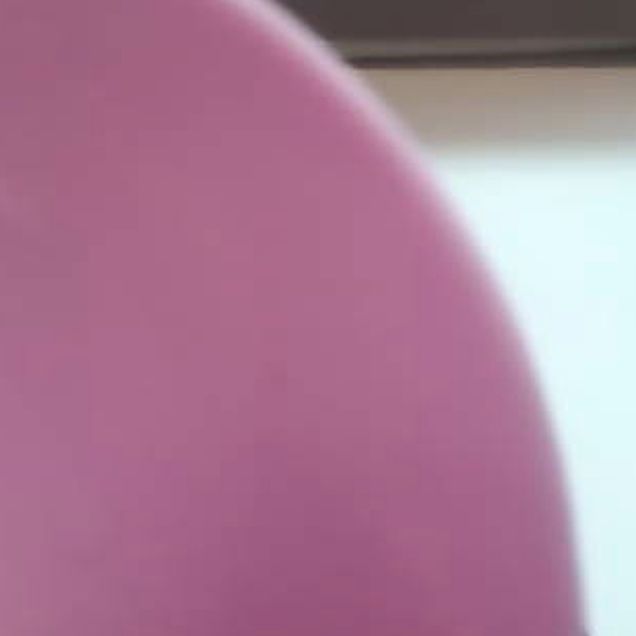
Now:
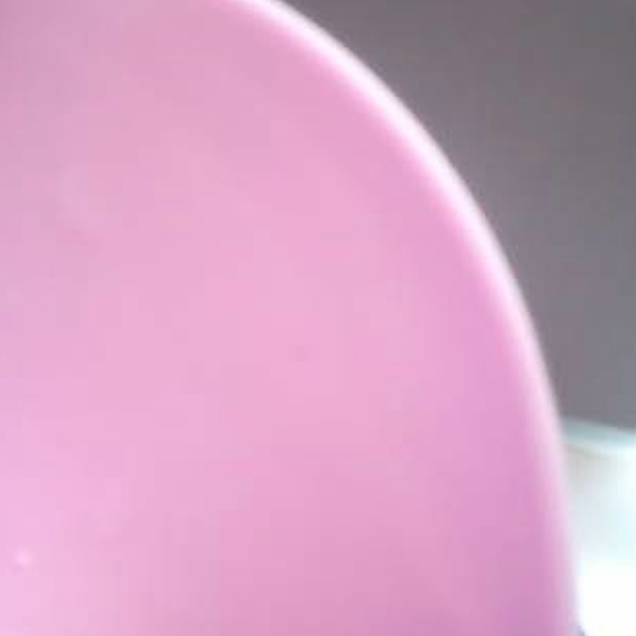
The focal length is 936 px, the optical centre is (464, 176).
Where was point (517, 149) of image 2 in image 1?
out of view
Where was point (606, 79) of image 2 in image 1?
out of view
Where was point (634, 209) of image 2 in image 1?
out of view
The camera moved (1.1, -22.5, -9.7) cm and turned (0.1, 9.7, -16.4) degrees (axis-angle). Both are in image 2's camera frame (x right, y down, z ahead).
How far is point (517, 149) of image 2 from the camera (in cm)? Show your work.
In image 1: out of view, so can't triangulate
Depth ≈ 54.1 cm
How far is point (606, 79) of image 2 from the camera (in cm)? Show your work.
In image 1: out of view, so can't triangulate
Depth ≈ 51.8 cm
